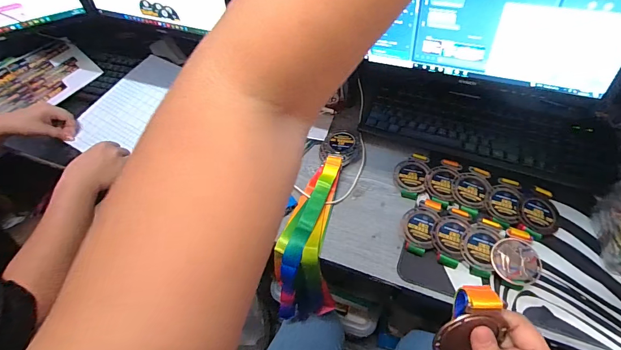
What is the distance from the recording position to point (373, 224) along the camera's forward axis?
54.5cm

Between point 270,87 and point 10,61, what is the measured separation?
1.16m

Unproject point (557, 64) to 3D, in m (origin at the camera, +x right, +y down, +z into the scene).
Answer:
(0.395, -0.176, 0.509)

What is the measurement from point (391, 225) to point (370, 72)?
1.022ft

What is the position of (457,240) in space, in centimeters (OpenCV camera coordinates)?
(21.8, 9.6, 48.4)

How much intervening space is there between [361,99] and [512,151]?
0.30m

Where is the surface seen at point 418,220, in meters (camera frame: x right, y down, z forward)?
(0.169, 0.070, 0.512)

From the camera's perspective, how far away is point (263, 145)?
17.1 cm

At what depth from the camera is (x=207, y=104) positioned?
0.16 meters

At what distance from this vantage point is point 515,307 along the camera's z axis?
43.9 cm

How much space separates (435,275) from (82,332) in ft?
1.46

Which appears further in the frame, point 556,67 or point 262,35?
point 556,67

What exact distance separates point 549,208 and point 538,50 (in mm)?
250

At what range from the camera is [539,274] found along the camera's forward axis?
44.1 centimetres

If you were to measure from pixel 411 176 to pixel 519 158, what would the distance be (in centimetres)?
19.0

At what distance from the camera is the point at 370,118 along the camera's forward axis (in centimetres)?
64.5

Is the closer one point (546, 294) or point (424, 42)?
point (546, 294)

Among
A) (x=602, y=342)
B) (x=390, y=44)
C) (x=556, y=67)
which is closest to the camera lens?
(x=602, y=342)

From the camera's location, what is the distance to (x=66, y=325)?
139 millimetres

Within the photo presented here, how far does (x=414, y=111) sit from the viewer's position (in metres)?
0.65

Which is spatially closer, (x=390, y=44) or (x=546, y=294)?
(x=546, y=294)

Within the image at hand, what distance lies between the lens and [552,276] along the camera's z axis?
0.44m

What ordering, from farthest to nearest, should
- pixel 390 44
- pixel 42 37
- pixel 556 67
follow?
pixel 42 37 → pixel 390 44 → pixel 556 67
